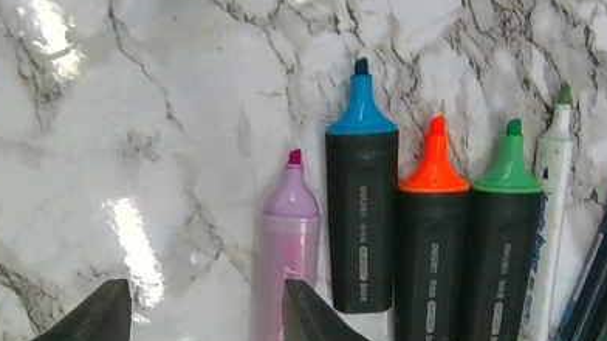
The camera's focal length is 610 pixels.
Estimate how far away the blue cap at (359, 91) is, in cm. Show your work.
Actual span ≈ 2.7 cm
Endpoints: (358, 61), (362, 134)
Apparent span = √((362 − 358)² + (134 − 61)²) = 73 px
Depth = focal length × actual span ÷ apparent span = 610 × 2.7 ÷ 73 = 22.6 cm
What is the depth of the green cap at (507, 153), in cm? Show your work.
Actual span ≈ 2.6 cm
Endpoints: (507, 123), (507, 192)
Apparent span = 192 − 123 = 69 px
Depth = focal length × actual span ÷ apparent span = 610 × 2.6 ÷ 69 = 23.0 cm
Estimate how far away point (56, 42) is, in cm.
23.3
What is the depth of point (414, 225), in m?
0.23
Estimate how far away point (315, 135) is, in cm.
23.9
